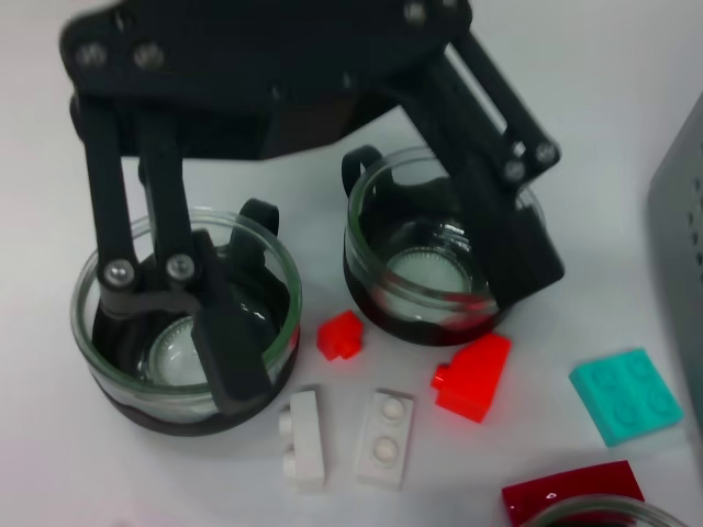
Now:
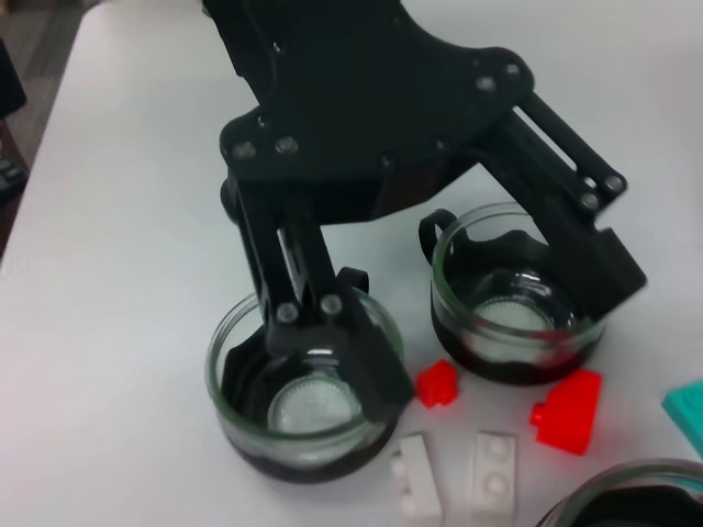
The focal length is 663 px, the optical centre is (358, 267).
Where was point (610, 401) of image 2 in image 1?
[517, 368]
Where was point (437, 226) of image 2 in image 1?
[362, 163]
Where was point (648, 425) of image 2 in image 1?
[553, 396]
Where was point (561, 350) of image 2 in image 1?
[472, 314]
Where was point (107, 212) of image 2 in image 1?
out of view
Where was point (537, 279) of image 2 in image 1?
[461, 232]
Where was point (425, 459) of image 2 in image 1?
[316, 416]
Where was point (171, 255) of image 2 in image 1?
[61, 162]
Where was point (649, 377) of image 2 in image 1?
[562, 345]
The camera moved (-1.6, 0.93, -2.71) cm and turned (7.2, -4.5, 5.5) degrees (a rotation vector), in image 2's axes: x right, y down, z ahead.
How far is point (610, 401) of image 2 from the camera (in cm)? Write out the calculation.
In image 1: (517, 368)
Lens distortion: small
Without the rotation = (517, 368) rotated by (-7.2, 4.5, -5.5) degrees = (592, 439)
Disparity in y = 439 - 401 = 38 px
Pixels from centre = 439 - 267 = 172 px
Depth = (focal length · move down - pixels from centre · move ahead) / disparity = (663 · 0.93 - 172 · (-2.71)) / 38 = (616.59 - (-466.12)) / 38 = 1082.71 / 38 = 28.5 cm
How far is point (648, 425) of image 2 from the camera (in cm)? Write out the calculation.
In image 1: (553, 396)
Lens distortion: small
Without the rotation = (553, 396) rotated by (-7.2, 4.5, -5.5) degrees = (635, 467)
Disparity in y = 467 - 425 = 42 px
Pixels from centre = 467 - 267 = 200 px
Depth = (focal length · move down - pixels from centre · move ahead) / disparity = (663 · 0.93 - 200 · (-2.71)) / 42 = (616.59 - (-542)) / 42 = 1158.59 / 42 = 27.6 cm
